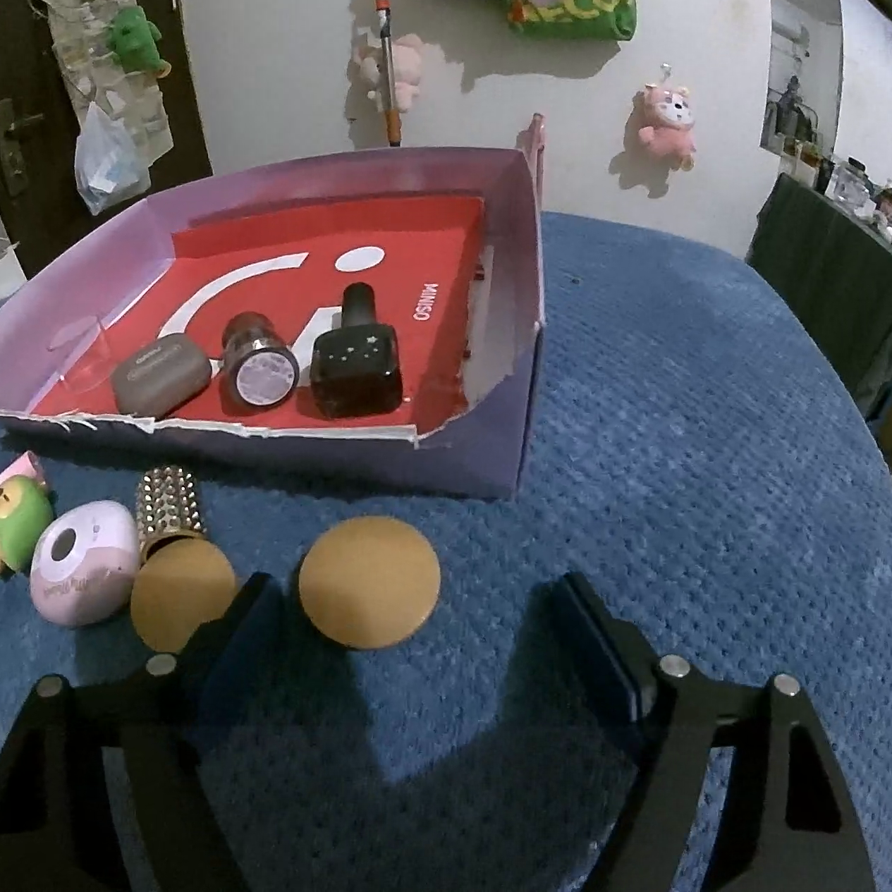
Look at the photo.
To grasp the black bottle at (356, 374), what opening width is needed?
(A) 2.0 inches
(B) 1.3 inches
B
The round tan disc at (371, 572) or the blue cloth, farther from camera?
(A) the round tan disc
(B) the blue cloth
B
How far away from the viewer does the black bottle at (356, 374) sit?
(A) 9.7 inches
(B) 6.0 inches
B
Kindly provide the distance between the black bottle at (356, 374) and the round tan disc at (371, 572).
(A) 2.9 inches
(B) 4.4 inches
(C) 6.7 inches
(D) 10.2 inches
A
